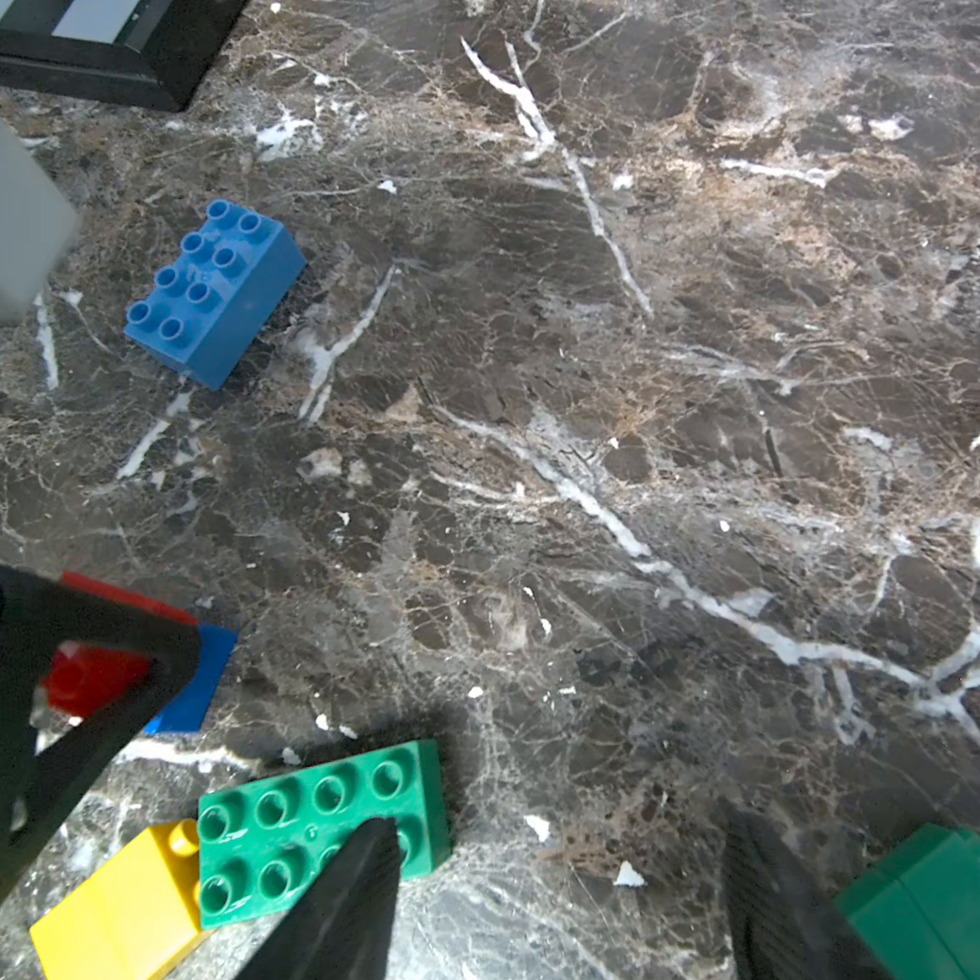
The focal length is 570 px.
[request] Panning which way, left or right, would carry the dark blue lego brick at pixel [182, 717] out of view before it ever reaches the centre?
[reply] Right
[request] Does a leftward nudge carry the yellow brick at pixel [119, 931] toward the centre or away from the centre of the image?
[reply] Away from the centre
